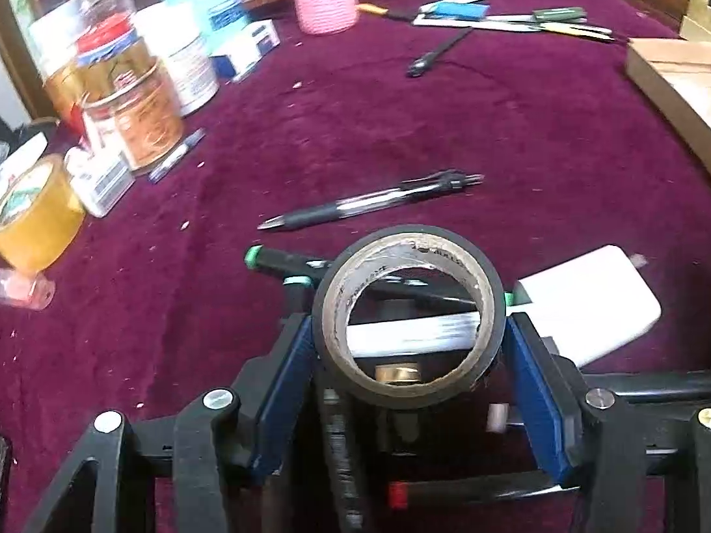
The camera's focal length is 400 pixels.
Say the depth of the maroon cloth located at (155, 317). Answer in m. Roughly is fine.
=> 0.20 meters
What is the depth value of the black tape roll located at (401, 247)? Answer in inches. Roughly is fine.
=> 5 inches
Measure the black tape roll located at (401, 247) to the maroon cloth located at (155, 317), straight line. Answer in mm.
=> 177 millimeters
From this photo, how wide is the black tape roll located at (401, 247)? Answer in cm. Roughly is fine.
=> 6 centimeters
